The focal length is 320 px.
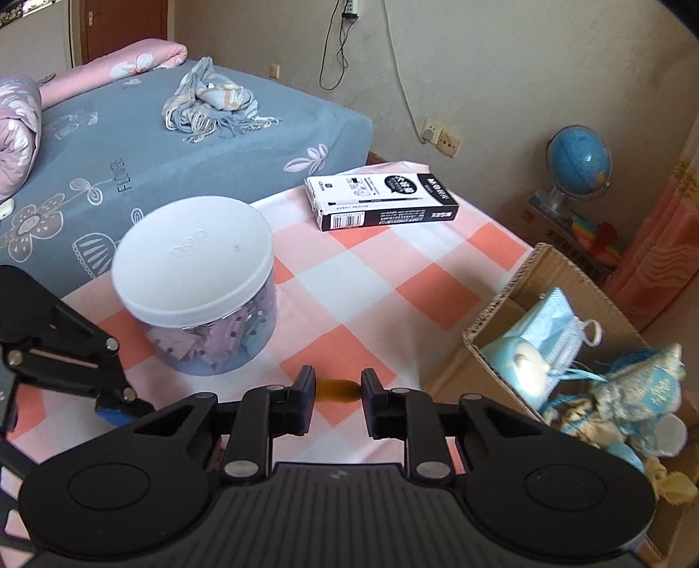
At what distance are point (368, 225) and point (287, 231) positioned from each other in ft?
0.253

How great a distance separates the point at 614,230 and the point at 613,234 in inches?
0.93

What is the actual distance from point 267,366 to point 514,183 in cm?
113.3

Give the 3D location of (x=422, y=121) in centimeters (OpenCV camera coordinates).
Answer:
(34.0, -71.5, 113.5)

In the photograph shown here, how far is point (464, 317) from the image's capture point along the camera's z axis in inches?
9.78

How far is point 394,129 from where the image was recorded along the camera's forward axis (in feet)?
4.114

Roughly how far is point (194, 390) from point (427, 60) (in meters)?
1.309

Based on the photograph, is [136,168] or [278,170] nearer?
[136,168]

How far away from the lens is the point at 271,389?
10.1 centimetres

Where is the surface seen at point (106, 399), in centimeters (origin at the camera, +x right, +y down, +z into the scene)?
(-11.0, 4.7, 12.1)

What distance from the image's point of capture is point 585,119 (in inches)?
26.48

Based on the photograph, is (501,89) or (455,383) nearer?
(455,383)

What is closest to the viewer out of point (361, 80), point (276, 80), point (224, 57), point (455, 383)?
point (455, 383)

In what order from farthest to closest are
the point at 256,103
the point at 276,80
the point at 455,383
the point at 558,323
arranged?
the point at 276,80 > the point at 256,103 > the point at 558,323 > the point at 455,383

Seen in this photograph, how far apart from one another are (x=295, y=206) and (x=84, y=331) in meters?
0.235

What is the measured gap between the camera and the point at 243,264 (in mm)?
166

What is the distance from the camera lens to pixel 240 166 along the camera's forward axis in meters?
0.606

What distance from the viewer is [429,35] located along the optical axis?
0.882 m

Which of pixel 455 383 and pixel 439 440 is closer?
pixel 439 440

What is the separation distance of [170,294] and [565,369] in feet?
0.787

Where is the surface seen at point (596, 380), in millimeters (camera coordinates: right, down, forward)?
(172, 54, 162)

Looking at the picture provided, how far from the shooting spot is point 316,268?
0.874ft

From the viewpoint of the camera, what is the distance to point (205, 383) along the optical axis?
0.192 meters
